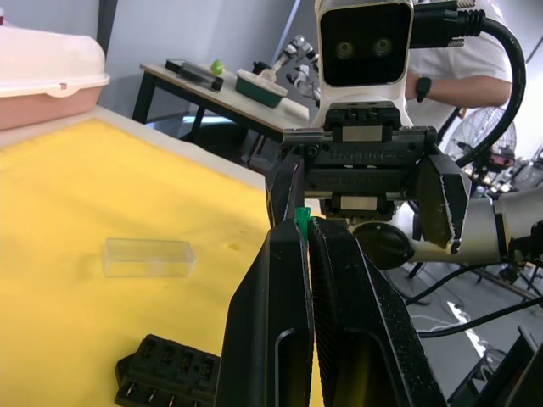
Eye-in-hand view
what depth is the point at column 492, row 25 at
Use cm. Answer in a sentence. The point at column 492, row 25 sits about 15.4 cm away.
Estimate depth: the point at column 154, row 382. Use cm. Answer in a sentence. It's about 22.7 cm away.
is the point at column 143, row 332 closer than 12 cm to the camera
Reply YES or NO. NO.
Estimate the distance from the camera to the point at column 128, row 379. Use cm. Answer in a sentence. I'd estimate 22.3 cm.
